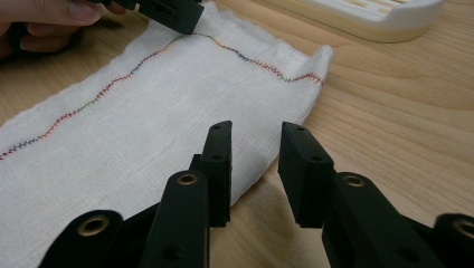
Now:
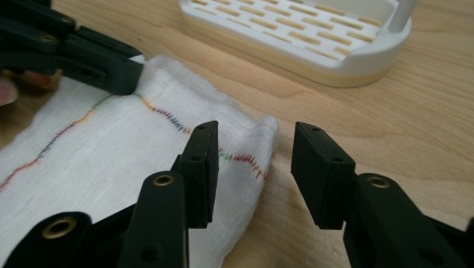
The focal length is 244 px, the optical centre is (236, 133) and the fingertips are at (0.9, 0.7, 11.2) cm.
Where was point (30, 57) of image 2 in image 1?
out of view
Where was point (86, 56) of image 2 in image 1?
out of view
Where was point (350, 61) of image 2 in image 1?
[394, 15]
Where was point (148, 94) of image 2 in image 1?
[217, 36]
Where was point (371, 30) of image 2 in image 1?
out of view
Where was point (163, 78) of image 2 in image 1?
[230, 26]
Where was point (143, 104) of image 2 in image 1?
[214, 42]
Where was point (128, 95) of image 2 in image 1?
[199, 35]
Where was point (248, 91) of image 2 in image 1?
[300, 40]
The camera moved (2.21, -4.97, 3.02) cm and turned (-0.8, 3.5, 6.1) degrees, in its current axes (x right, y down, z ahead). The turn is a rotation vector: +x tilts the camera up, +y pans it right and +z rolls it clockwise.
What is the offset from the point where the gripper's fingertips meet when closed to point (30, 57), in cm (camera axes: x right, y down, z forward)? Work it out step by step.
Same point in image 1: out of view, so can't triangulate
Estimated depth ≈ 12.0 cm
Right of the camera = (x - centre x) · depth / focal length = (30 - 236) · 12.0 / 244 = -10.1 cm
Down from the camera = (y - centre y) · depth / focal length = (57 - 133) · 12.0 / 244 = -3.7 cm
From the fingertips = (right, down, depth) - fingertips = (-10.1, -3.7, 12.0) - (0.9, 0.7, 11.2) = (-11.0, -4.4, 0.8) cm
Between the fingers? no
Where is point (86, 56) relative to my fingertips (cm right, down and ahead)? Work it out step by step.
Same point in image 1: out of view, so can't triangulate
Estimated depth ≈ 13.3 cm
Right of the camera ≈ -8.3 cm
Down from the camera ≈ -4.3 cm
From the fingertips = (right, down, depth) - fingertips = (-8.3, -4.3, 13.3) - (0.9, 0.7, 11.2) = (-9.2, -5.0, 2.1) cm
Between the fingers? no
